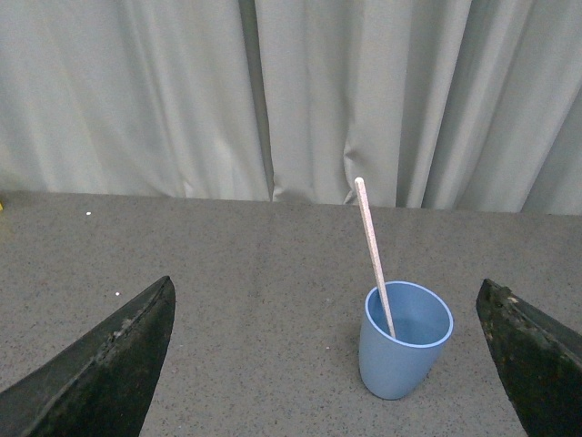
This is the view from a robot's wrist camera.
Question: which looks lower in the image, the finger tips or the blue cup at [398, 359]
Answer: the blue cup at [398, 359]

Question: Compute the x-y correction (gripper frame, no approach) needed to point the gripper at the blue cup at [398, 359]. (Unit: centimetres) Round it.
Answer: right 9 centimetres, down 20 centimetres

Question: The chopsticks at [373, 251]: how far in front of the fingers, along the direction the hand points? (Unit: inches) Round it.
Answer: approximately 7 inches

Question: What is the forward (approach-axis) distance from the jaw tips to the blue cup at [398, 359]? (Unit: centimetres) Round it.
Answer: approximately 14 centimetres

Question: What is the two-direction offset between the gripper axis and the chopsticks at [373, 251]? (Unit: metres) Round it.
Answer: right 0.06 metres, down 0.11 metres

